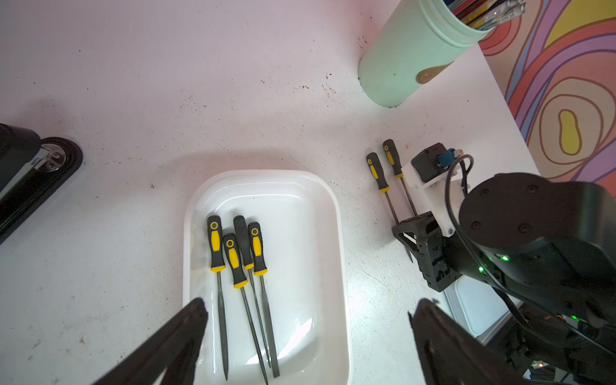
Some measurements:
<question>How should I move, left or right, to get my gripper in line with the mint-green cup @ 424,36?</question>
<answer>right</answer>
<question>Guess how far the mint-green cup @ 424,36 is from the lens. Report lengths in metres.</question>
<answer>around 0.26 metres</answer>
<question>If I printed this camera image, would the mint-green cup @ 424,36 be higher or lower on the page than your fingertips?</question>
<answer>higher</answer>
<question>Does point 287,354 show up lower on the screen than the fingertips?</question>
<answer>yes</answer>
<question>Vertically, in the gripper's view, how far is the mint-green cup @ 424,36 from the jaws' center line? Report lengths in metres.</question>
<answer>up by 0.13 metres</answer>
